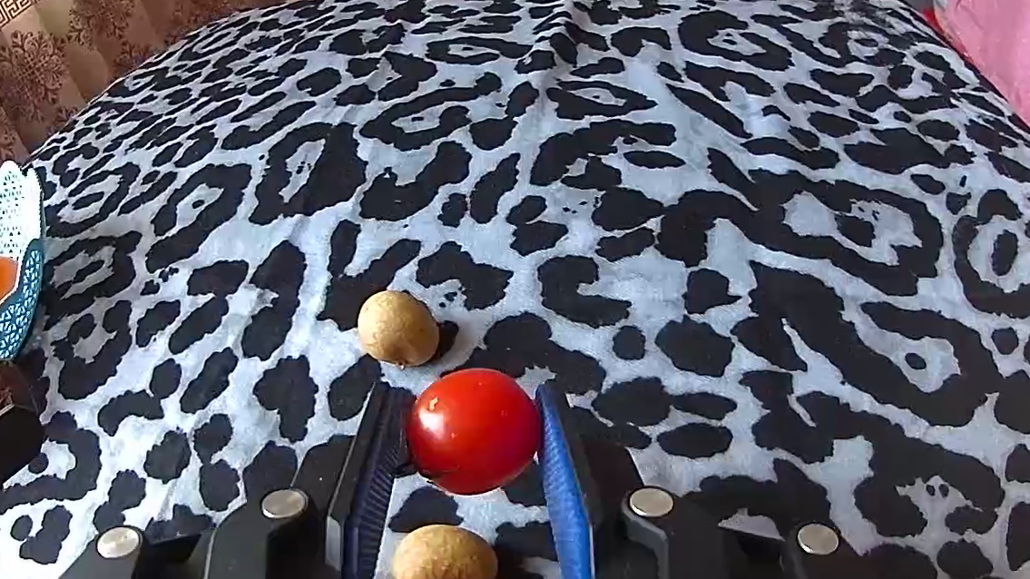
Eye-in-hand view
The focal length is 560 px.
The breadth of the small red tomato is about 1.1 inches.
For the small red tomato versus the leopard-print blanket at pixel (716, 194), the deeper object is the leopard-print blanket.
